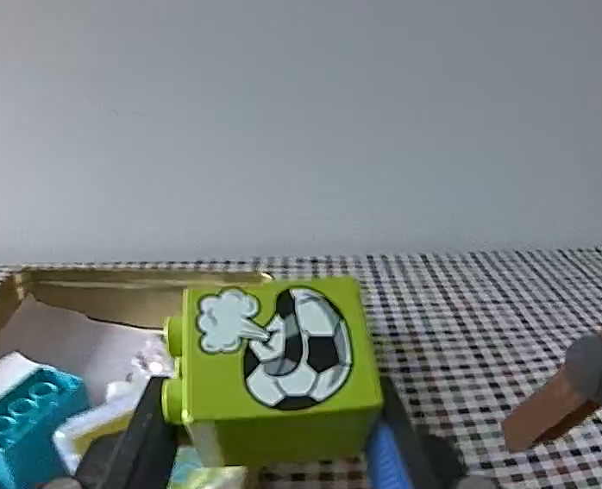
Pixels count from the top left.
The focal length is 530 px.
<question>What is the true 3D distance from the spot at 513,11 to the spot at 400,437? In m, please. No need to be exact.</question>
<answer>0.50 m</answer>
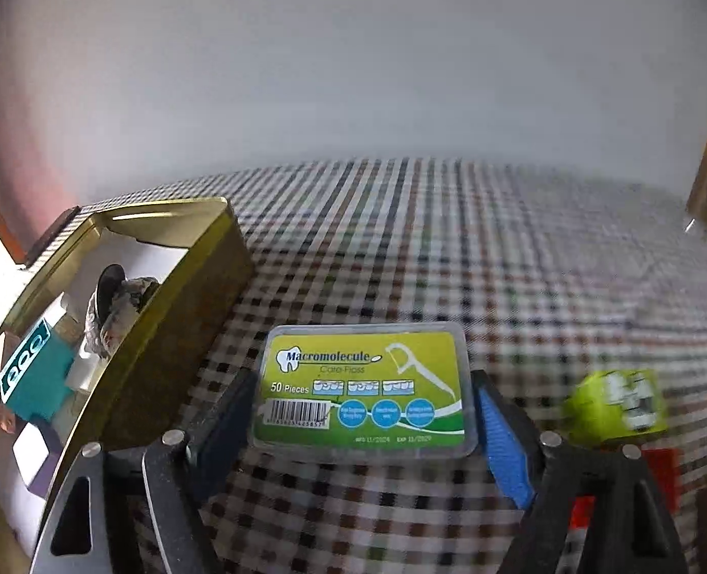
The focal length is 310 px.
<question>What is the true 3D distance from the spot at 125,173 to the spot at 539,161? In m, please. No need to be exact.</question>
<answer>0.61 m</answer>
